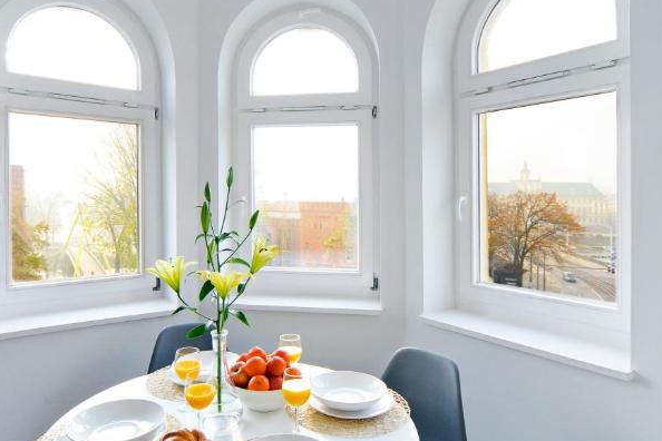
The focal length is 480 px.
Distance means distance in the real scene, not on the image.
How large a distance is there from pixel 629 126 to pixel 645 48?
0.33 metres

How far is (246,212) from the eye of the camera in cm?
277

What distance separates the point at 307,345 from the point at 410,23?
1.72 m

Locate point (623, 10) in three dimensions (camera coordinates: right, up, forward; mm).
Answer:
(1086, 784, 1873)

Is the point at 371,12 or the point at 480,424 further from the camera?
the point at 371,12

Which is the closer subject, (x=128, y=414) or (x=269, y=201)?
(x=128, y=414)

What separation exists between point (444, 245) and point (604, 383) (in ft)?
3.12

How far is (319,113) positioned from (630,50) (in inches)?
58.2

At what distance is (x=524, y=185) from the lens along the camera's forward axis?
2.25m

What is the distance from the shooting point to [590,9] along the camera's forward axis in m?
2.00

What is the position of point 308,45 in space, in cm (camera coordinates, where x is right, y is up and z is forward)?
(-14, 101, 276)

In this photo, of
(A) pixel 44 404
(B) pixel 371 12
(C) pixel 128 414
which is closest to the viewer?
(C) pixel 128 414

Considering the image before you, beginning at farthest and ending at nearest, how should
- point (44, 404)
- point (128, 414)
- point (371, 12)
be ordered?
point (371, 12) → point (44, 404) → point (128, 414)

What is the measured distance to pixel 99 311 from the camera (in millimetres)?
2393

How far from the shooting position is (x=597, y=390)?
1.74 m

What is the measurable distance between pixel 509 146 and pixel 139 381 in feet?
6.20

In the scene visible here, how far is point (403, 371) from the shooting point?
1.90 m

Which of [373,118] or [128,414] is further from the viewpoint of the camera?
[373,118]

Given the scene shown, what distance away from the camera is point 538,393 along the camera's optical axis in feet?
6.28

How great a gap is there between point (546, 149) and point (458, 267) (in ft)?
2.31

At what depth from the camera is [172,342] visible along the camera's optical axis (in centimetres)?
208

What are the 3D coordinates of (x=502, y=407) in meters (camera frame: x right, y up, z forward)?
(0.71, -0.78, 2.05)

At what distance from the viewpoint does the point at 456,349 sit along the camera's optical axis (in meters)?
2.23
